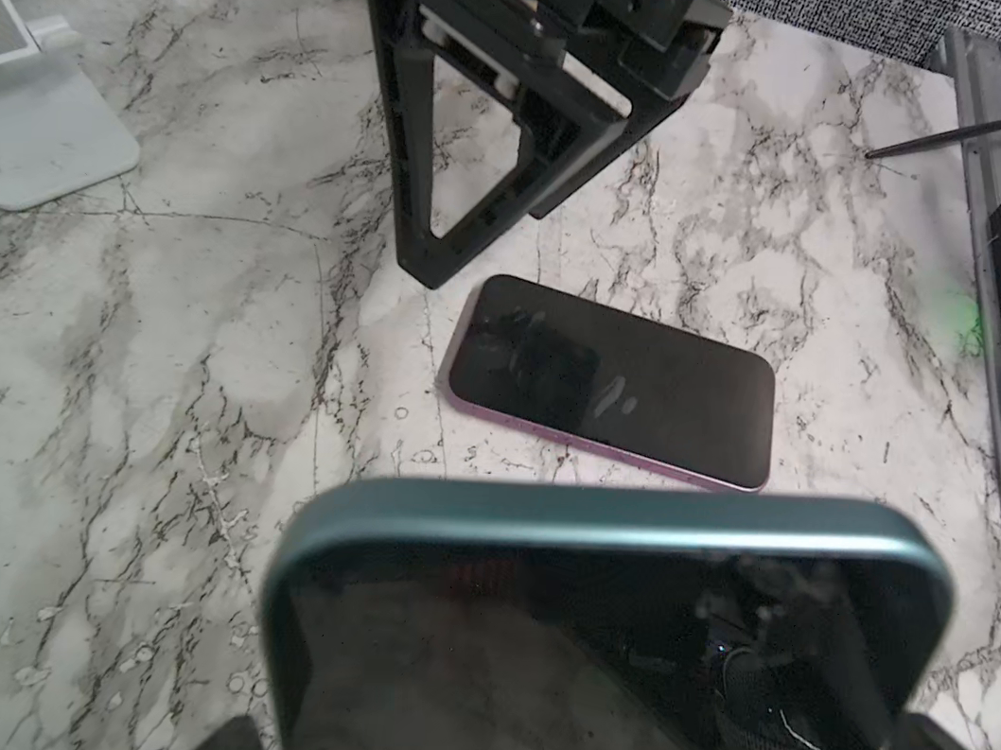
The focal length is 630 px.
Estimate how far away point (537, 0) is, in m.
0.15
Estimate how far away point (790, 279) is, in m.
0.35
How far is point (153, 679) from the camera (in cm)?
20.9
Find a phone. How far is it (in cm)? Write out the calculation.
Position in the image: (592, 377)
Edges: (457, 334), (771, 433)
Apparent size = √((771 − 457)² + (433 − 334)²) = 329 px
True size ≈ 14.7 cm
Depth = focal length × true size ÷ apparent size = 630 × 14.7 ÷ 329 = 28.1 cm
